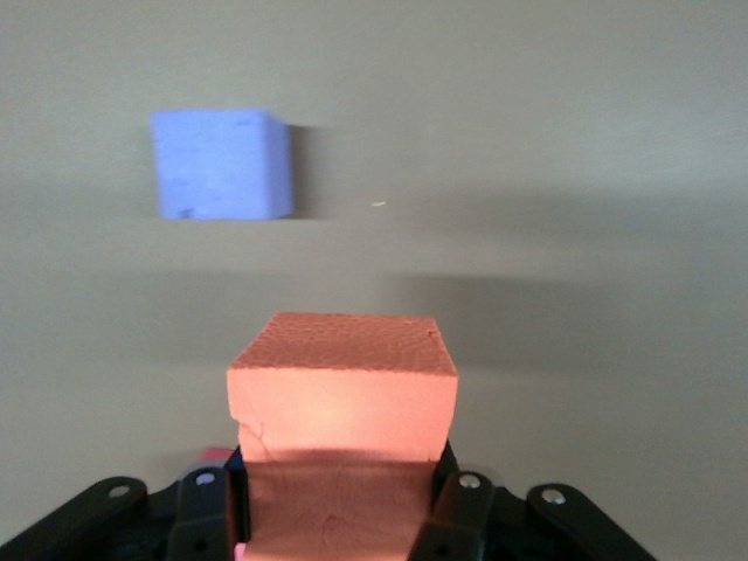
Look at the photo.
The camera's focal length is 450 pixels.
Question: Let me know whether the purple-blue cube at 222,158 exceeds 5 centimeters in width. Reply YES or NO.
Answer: YES.

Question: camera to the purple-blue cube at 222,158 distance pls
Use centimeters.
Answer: 24.0

